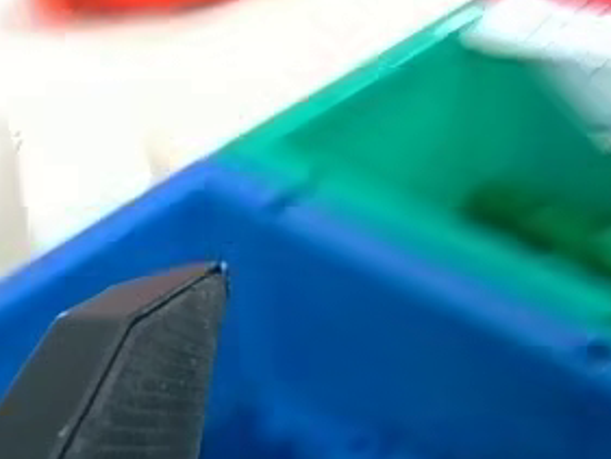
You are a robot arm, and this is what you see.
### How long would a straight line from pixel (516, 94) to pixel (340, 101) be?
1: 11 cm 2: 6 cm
2

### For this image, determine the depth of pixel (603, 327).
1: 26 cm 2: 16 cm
2

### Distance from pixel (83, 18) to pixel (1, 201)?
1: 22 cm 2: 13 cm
1

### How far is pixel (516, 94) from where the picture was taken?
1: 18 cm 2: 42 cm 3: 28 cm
3

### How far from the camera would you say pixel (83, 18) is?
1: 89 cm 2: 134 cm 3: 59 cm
3

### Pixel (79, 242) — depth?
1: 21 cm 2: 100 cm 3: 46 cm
1

